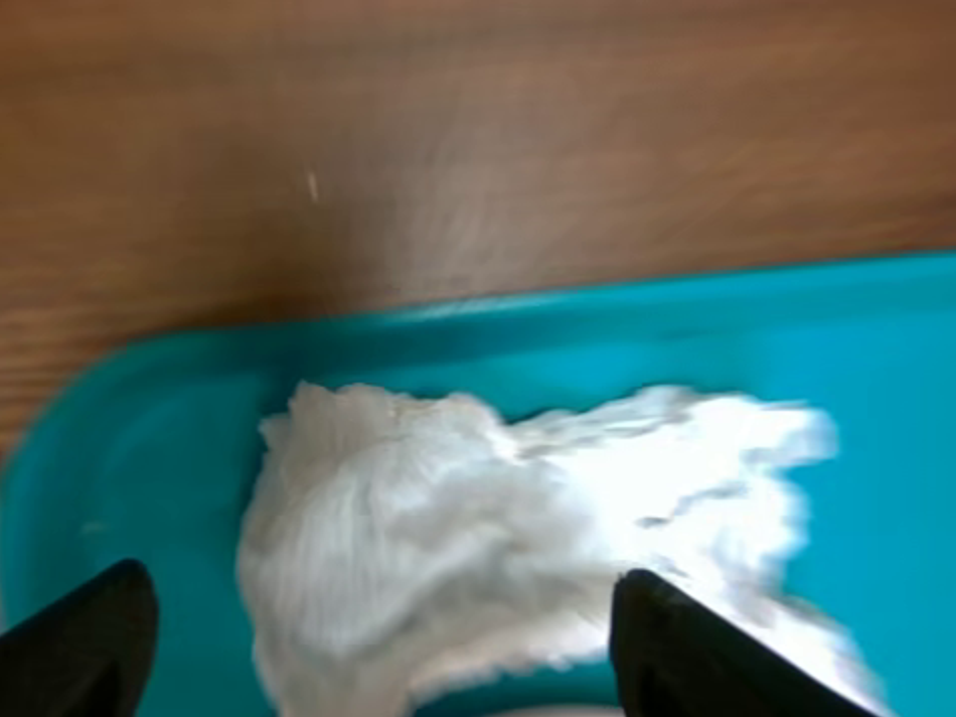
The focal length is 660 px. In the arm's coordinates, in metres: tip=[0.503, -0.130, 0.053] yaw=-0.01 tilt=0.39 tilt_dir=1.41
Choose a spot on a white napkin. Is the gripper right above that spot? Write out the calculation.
White napkin: pixel (449, 526)
Where the gripper would land: (371, 530)
Offset right in the image: about 0.015 m
Offset up in the image: about 0.000 m
Image right, in the arm's axes = (cos(yaw), sin(yaw)) = (cos(-0.01), sin(-0.01)) = (1.000, -0.010)
Image up, in the arm's axes = (-sin(yaw), cos(yaw)) = (0.010, 1.000)
Move = offset right * image right + offset up * image up = 0.015 * (1.000, -0.010) + 0.000 * (0.010, 1.000) = (0.015, 0.000) m
New position = tip + move = (0.503, -0.130) + (0.015, 0.000) = (0.518, -0.130) m
Distance to move = sqrt(0.015^2 + 0.000^2) = 0.015 m
Lined up (within 0.02 m)? 0.015 < 0.02, so yes
